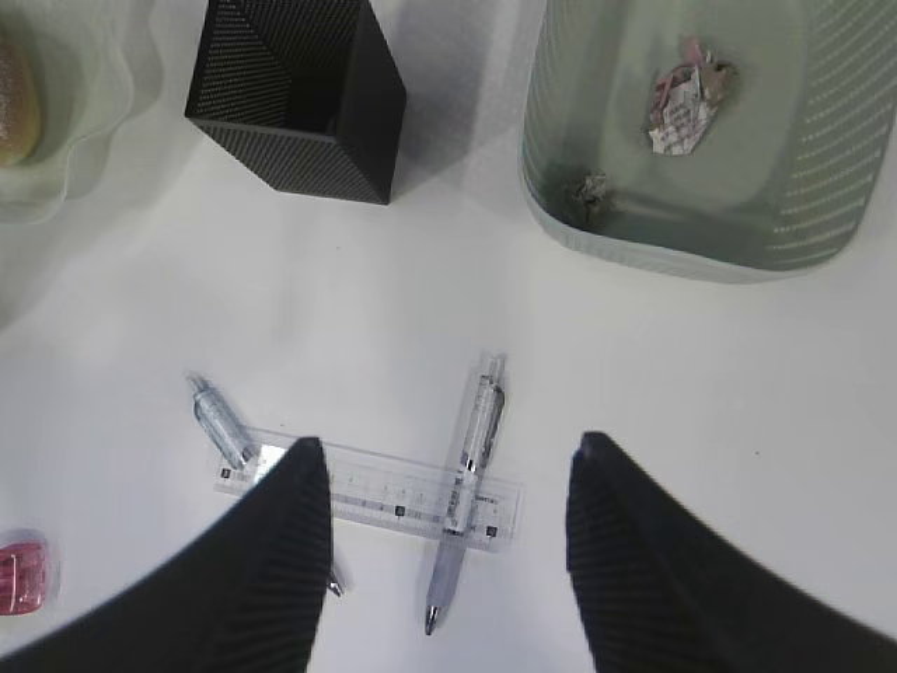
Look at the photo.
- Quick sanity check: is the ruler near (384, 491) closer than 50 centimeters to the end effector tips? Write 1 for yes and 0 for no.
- 1
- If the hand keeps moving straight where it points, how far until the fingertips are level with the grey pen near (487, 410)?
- about 0.218 meters
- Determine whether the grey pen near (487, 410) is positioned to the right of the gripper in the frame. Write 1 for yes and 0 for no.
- 1
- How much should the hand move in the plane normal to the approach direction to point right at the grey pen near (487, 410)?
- 0.026 meters right and 0.131 meters down
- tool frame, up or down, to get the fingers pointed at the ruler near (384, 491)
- down
